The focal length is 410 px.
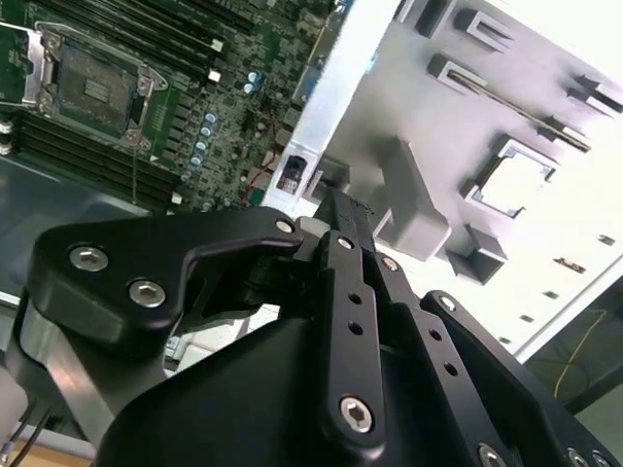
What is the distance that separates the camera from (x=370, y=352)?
79 mm

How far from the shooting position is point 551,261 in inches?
16.56

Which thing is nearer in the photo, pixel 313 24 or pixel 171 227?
pixel 171 227

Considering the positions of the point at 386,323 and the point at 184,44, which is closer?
the point at 386,323

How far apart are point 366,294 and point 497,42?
27.3 centimetres

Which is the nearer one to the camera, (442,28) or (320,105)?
(320,105)

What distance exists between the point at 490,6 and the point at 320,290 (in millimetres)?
293

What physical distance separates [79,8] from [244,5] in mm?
122

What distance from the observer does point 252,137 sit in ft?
1.128

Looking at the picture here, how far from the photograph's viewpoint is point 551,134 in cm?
32.7

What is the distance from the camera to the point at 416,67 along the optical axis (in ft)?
1.053

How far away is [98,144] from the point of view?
350 mm

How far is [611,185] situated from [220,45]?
0.365m

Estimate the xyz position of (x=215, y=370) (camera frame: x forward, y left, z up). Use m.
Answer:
(0.069, 0.016, -0.023)

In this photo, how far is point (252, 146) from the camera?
34.8cm

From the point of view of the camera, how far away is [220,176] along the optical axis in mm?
365

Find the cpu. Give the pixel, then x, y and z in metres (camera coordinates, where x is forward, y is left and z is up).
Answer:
(514,181), at (0.353, -0.177, 0.045)

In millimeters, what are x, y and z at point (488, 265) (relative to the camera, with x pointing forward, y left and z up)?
(384, -168, -31)
